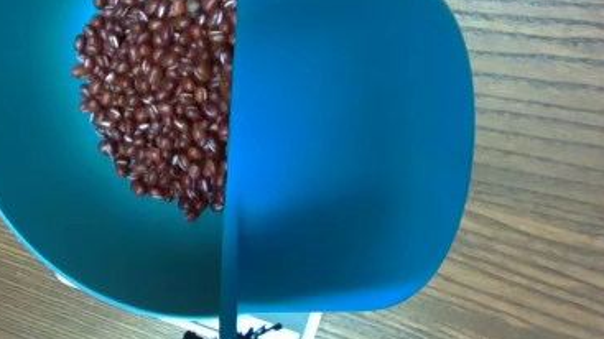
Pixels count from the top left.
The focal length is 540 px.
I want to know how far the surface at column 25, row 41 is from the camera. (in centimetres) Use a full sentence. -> The z-distance from the camera to the surface at column 25, row 41 is 20.4 cm.
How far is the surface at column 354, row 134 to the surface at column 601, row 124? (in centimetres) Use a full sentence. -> A string stretched from the surface at column 354, row 134 to the surface at column 601, row 124 would measure 19.7 cm.
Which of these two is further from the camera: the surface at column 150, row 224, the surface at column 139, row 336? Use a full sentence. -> Between the surface at column 150, row 224 and the surface at column 139, row 336, the object deeper in the scene is the surface at column 139, row 336.
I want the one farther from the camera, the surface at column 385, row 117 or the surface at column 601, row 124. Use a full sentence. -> Between the surface at column 385, row 117 and the surface at column 601, row 124, the object deeper in the scene is the surface at column 601, row 124.
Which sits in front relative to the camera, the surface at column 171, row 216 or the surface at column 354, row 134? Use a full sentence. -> In this photo, of the surface at column 171, row 216 and the surface at column 354, row 134, the one closer to the camera is the surface at column 354, row 134.
